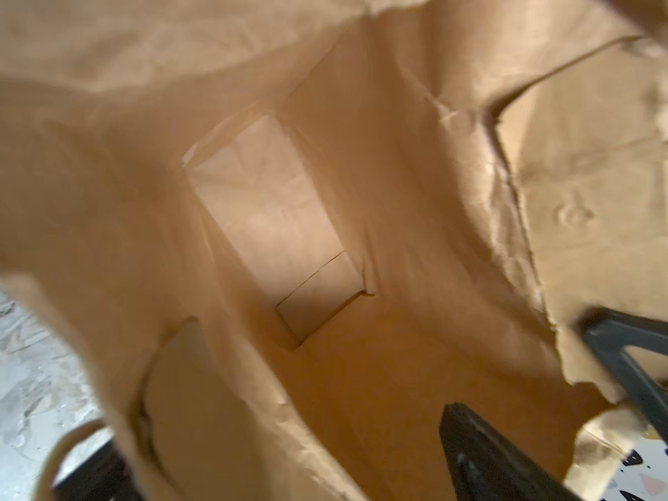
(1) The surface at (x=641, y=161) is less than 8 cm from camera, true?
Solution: no
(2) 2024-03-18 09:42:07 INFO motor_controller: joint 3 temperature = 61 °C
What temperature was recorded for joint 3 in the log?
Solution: The recorded temperature for joint 3 was 61 °C.
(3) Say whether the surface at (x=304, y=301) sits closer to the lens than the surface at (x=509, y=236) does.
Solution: no
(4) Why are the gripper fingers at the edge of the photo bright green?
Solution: They are not green; they are black.
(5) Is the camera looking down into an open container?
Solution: Yes, the camera is looking into an open container.
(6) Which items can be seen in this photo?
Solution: Paper bag, dark gripper fingers, patterned surfaces
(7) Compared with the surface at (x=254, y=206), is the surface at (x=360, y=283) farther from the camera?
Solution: yes
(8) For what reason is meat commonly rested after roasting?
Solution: Resting allows the juices to redistribute, so that the meat remains moist when it is carved.
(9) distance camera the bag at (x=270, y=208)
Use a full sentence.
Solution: The camera is separated from the bag at (x=270, y=208) by 28.0 cm.
